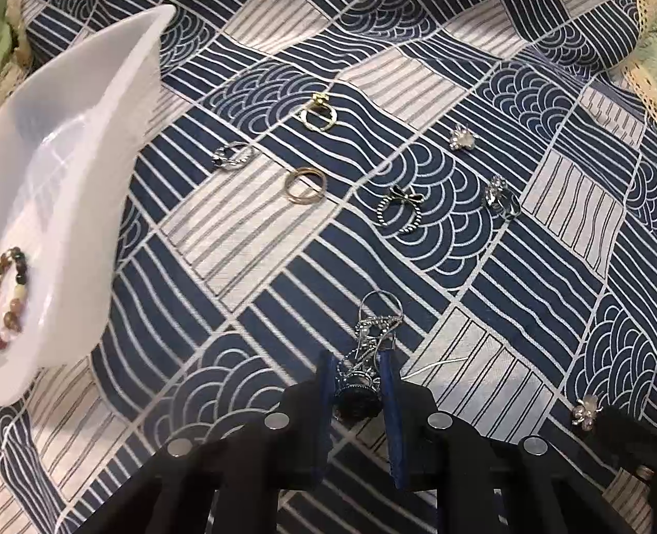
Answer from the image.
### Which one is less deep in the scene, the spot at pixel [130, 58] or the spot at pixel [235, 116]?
The spot at pixel [130, 58].

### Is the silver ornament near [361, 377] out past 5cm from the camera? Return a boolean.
True

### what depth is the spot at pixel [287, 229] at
15.4cm.

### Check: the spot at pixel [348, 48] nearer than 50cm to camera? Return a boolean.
True

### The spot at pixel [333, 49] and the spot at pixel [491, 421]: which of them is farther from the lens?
The spot at pixel [333, 49].

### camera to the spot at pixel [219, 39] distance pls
23.1cm.

